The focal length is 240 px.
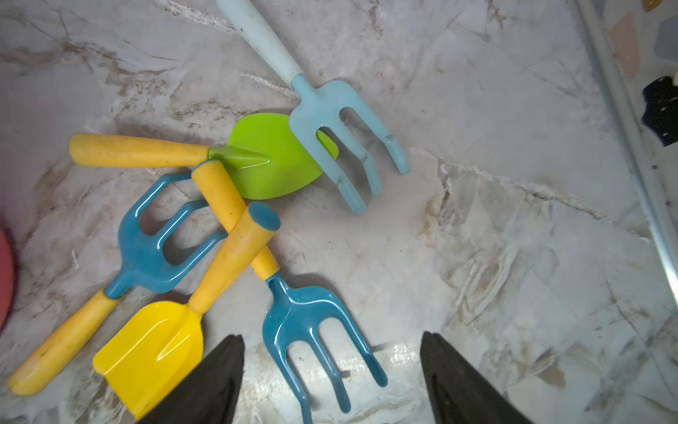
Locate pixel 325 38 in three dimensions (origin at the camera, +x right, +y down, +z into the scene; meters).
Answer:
(-0.008, -0.148, 0.218)

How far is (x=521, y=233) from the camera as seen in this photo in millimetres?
198

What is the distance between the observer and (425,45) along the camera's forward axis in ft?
0.697

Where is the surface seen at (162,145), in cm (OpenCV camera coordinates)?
(-14.3, -5.1, 19.9)

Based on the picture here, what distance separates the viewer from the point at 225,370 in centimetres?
8.0

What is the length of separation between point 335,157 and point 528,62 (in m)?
0.187

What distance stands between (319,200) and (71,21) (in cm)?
29.9

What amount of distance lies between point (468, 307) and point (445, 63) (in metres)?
0.197

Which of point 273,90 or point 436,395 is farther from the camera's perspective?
point 273,90

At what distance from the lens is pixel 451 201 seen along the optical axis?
203mm

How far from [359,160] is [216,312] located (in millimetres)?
177

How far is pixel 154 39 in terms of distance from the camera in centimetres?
22.9

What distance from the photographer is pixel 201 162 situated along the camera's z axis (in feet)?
0.665

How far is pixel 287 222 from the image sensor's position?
210 millimetres

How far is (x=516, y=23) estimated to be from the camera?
209 mm

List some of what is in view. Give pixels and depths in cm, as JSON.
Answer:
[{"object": "marble floor", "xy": [513, 221], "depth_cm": 19.9}, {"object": "green spade", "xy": [272, 158], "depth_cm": 20.8}, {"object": "yellow shovel", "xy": [154, 352], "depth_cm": 20.6}, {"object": "pale-blue rake", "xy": [330, 111], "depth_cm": 19.9}]

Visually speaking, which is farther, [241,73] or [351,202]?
[241,73]
